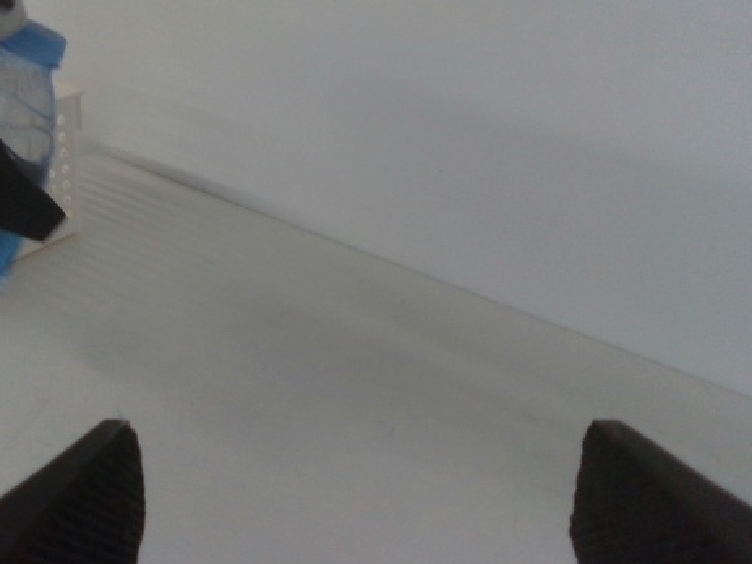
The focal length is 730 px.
Operator: Quick one: lateral offset from the jaws to the blue cap? (in centimetres) Count right as positive.
Robot: -17.2
Operator: In gripper-forward terms, how far away is the blue cap from the tips? (in centimetres)
Robot: 33.6
Operator: How far vertically does the blue cap sit from the gripper's forward line, in the gripper's own frame? (in centimetres) Count up as positive.
Robot: 4.8
